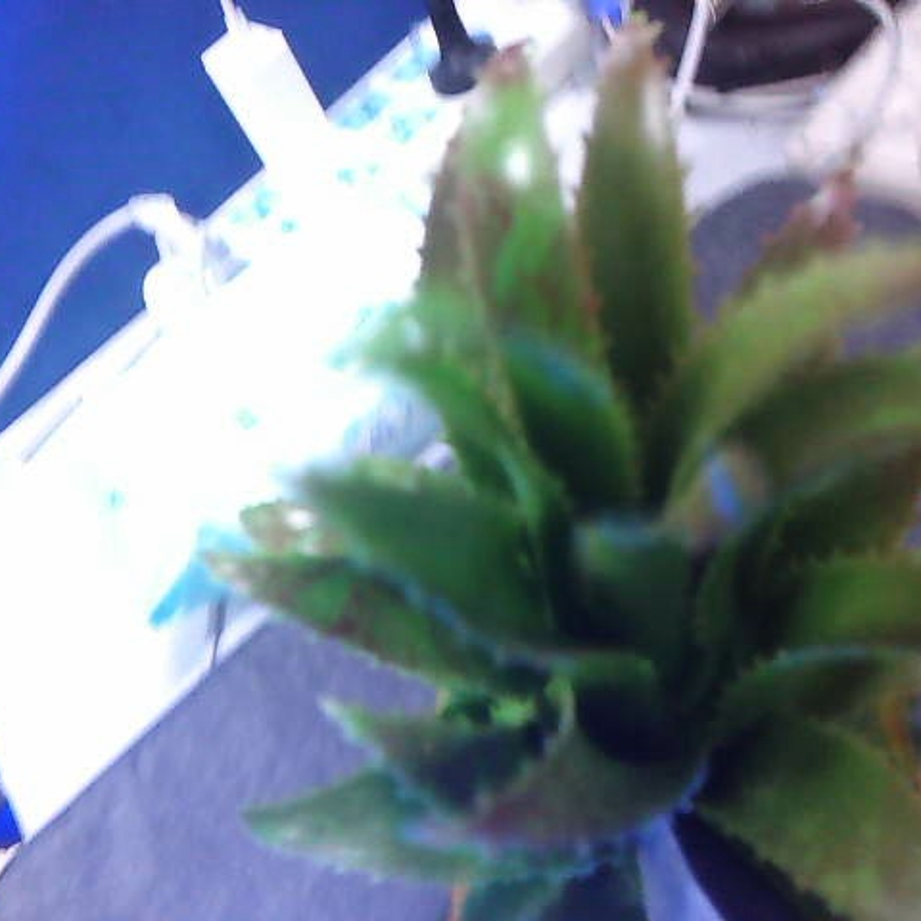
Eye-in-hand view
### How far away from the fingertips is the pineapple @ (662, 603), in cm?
4.4 cm

